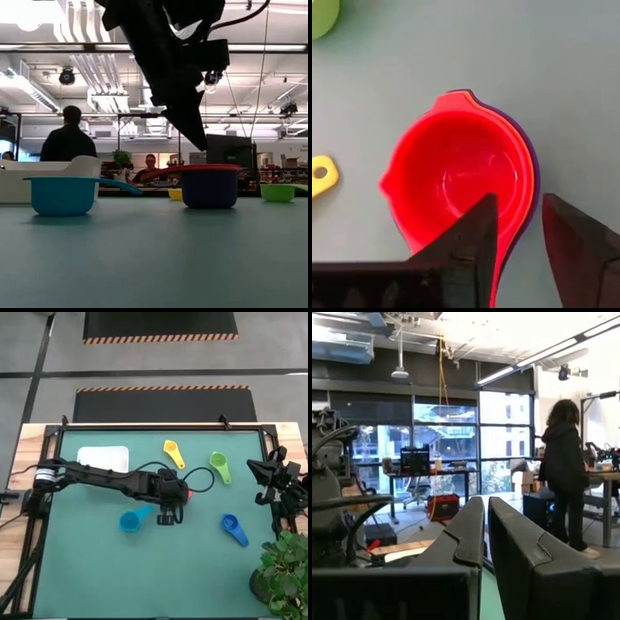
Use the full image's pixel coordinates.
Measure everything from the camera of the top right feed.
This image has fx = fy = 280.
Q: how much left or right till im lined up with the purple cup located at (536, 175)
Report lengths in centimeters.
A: 1.0 cm right
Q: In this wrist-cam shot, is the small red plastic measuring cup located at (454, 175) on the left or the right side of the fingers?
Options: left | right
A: left
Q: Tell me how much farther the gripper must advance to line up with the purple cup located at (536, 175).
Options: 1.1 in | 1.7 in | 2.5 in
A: 1.1 in
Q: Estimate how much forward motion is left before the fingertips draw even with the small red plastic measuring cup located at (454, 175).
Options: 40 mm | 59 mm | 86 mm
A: 59 mm
